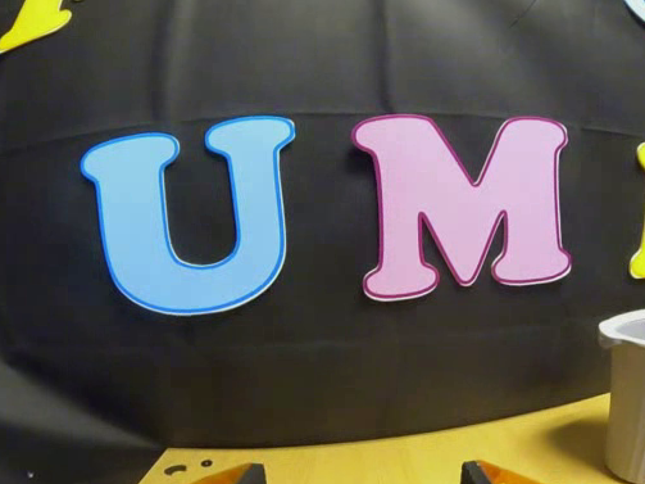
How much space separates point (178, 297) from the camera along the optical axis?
0.577 m

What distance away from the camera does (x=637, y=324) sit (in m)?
0.499

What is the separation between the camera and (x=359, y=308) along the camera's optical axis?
23.67 inches

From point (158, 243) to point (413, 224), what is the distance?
378mm

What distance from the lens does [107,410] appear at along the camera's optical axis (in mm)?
589

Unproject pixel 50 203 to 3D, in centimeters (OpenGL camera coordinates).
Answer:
(-44.5, 8.3, -56.3)

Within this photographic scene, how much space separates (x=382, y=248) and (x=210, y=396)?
382mm

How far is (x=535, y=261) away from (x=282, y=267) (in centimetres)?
40.0

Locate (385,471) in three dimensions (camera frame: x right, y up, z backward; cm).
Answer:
(9.0, -39.1, -52.3)

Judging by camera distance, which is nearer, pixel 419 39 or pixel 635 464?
pixel 635 464

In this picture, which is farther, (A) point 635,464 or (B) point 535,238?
(B) point 535,238

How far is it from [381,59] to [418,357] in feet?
1.779

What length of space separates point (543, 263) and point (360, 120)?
1.272 ft

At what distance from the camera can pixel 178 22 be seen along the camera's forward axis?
576 millimetres

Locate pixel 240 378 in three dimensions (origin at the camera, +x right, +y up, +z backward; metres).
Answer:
(-0.132, -0.239, -0.602)

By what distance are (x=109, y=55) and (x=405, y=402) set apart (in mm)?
831

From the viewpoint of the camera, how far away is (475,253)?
59.6 cm

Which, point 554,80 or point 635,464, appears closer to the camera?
point 635,464

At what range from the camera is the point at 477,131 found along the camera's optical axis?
23.41 inches

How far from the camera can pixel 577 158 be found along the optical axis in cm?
60.0

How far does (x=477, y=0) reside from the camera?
0.600 meters
